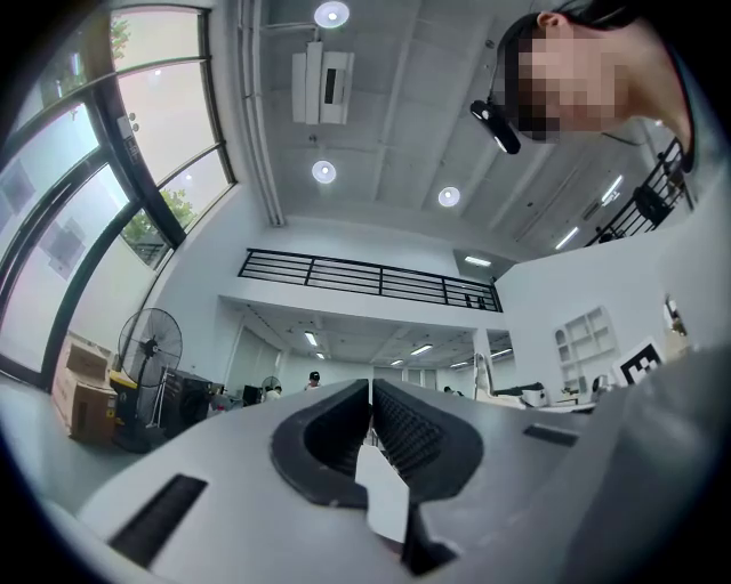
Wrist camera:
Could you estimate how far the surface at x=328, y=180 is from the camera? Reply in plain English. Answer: Measured from the camera, the surface at x=328, y=180 is 332cm away.
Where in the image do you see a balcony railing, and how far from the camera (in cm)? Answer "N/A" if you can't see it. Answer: x=366, y=277, 360cm
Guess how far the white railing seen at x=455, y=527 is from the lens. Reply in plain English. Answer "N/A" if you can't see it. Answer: N/A
